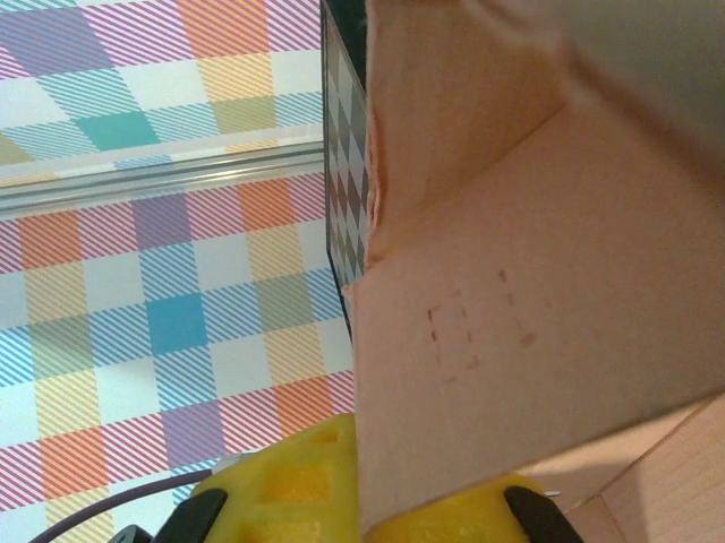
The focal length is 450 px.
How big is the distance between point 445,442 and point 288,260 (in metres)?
0.71

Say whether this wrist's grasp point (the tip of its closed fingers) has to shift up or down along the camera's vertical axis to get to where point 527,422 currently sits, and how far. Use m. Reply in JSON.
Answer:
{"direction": "up", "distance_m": 0.017}

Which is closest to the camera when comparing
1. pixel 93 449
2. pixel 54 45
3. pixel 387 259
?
pixel 387 259

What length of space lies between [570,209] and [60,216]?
84.3 centimetres

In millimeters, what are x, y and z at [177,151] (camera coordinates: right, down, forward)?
(-286, -195, 705)

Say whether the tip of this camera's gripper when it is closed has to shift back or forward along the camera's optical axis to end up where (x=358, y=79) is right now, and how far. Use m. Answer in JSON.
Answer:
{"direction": "forward", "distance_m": 0.192}

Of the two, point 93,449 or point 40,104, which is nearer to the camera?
point 40,104

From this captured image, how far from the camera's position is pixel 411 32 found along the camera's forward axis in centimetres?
6.5

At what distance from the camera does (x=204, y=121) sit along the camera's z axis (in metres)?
0.64

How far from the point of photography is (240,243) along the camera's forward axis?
754 millimetres

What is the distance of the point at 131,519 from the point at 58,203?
0.51 m

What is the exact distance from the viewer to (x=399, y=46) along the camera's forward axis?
0.07 meters

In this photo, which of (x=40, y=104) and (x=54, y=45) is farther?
(x=40, y=104)

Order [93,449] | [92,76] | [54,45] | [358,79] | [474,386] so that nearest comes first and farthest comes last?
[474,386]
[358,79]
[54,45]
[92,76]
[93,449]

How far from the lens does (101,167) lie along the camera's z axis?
70.2cm

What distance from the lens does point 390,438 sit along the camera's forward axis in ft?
0.23

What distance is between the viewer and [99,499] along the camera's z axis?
2.146 ft

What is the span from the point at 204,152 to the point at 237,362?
1.140ft

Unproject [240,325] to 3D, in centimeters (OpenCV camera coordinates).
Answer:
(-19.0, 8.5, 72.7)

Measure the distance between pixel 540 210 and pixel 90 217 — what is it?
816 mm

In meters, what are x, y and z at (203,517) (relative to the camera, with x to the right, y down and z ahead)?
(-0.020, 0.032, 0.057)

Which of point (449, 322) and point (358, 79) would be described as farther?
point (358, 79)

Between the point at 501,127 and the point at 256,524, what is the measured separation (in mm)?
71

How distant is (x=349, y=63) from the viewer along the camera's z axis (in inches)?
11.83

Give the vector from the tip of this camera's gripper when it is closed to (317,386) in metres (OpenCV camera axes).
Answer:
(-0.066, 0.149, 0.630)

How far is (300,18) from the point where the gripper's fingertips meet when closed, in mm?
510

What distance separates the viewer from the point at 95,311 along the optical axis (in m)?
0.70
